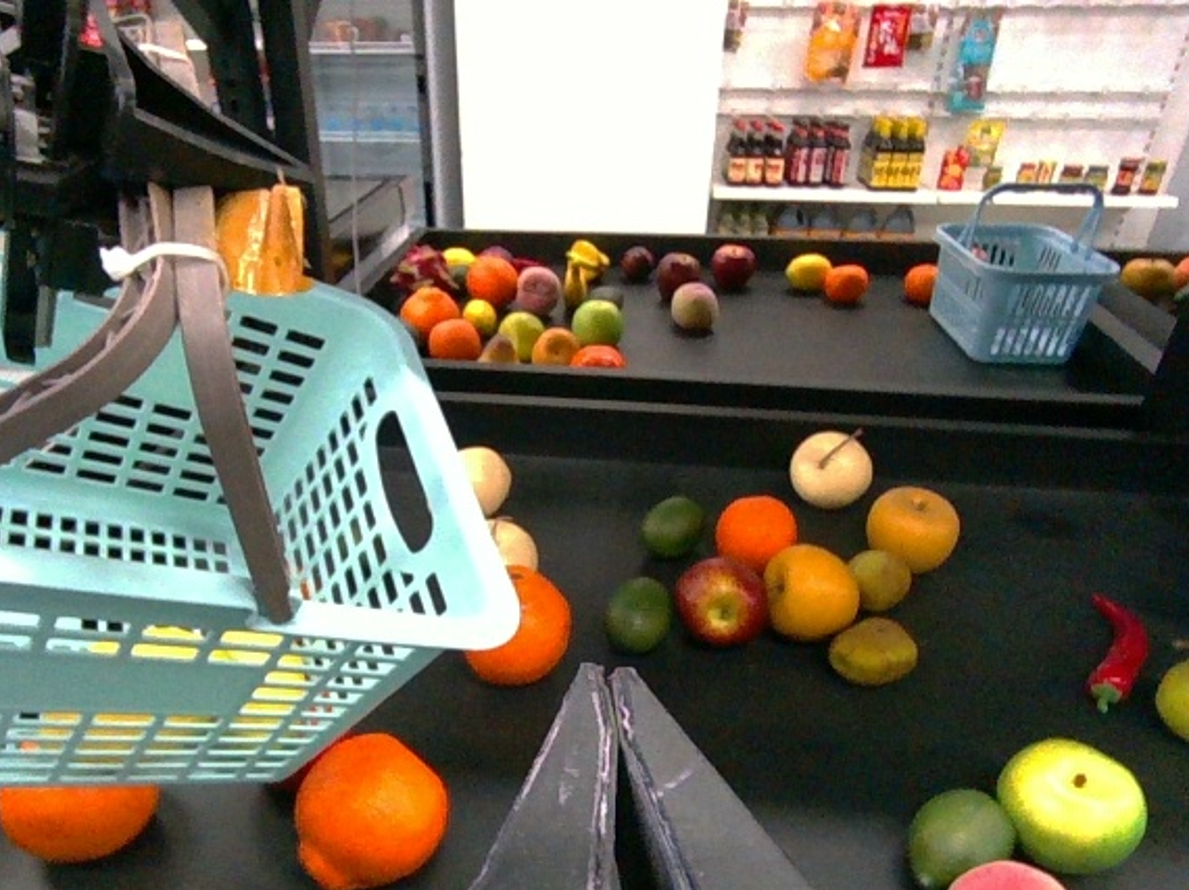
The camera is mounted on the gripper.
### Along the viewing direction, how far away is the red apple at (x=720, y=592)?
73.4cm

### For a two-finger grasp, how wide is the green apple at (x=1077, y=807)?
8.9cm

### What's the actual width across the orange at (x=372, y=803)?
9.8cm

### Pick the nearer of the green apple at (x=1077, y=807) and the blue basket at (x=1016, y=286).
the green apple

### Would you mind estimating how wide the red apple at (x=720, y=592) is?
8.1cm

